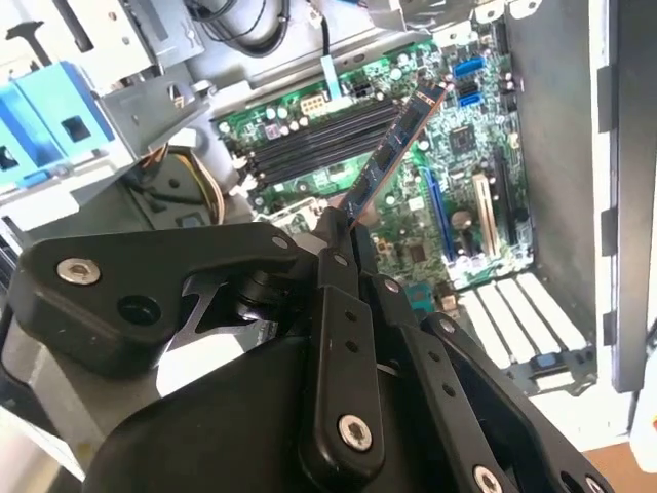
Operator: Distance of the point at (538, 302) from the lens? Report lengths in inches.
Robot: around 15.2 inches
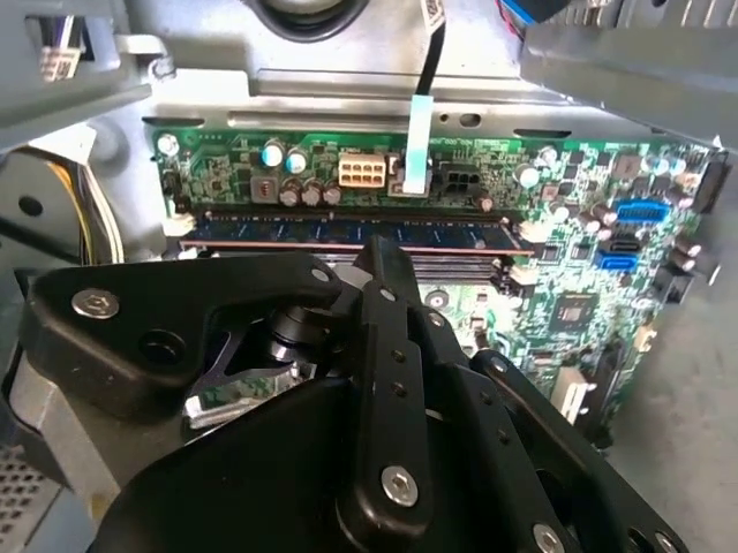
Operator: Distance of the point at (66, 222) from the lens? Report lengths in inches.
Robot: around 8.3 inches
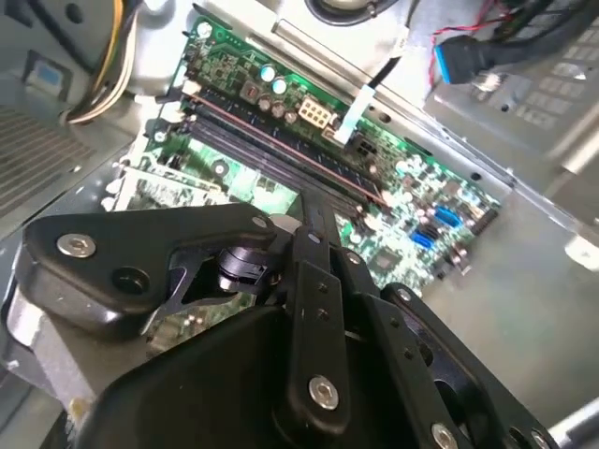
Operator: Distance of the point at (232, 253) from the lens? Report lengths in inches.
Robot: around 4.1 inches
